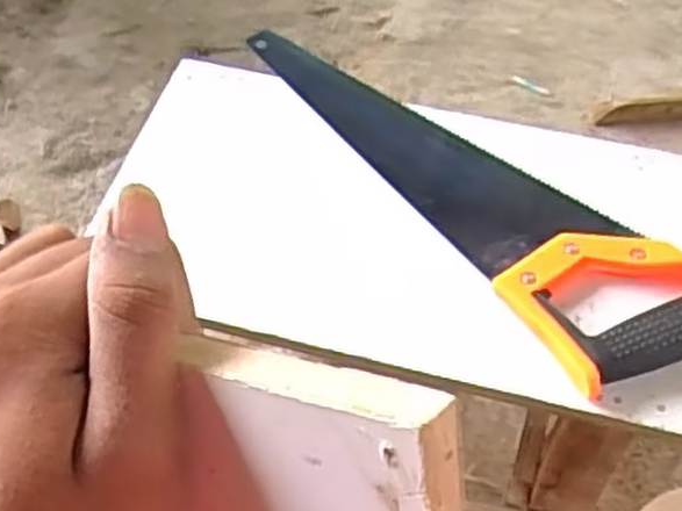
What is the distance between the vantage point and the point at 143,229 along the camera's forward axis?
0.216m

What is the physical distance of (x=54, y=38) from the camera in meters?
1.158

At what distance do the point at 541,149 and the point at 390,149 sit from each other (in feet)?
0.373

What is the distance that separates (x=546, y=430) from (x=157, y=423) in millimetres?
521

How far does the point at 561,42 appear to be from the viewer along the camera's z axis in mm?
1101

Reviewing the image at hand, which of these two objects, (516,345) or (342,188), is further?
(342,188)

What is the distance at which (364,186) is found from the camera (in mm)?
648

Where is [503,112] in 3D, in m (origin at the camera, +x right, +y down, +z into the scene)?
(0.192, -0.169, 1.059)

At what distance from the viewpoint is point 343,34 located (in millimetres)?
1139

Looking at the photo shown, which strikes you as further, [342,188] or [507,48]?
[507,48]

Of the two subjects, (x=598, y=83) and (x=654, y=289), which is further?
(x=598, y=83)

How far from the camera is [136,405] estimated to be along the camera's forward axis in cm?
19.9

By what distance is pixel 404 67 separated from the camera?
1.091m

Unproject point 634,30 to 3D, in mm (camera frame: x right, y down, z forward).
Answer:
(360, -275, 1097)

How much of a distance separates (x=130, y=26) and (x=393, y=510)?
111.4 centimetres

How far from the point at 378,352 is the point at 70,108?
2.240 ft

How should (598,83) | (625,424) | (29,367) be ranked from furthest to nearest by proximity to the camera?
(598,83)
(625,424)
(29,367)

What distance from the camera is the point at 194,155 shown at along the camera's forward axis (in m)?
0.670

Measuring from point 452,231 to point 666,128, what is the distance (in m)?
0.512

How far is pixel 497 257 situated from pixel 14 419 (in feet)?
1.453

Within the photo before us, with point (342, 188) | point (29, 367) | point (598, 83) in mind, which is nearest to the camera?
point (29, 367)

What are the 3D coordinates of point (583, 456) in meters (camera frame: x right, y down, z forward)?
(0.161, 0.134, 0.596)

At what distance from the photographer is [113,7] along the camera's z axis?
1.196 meters
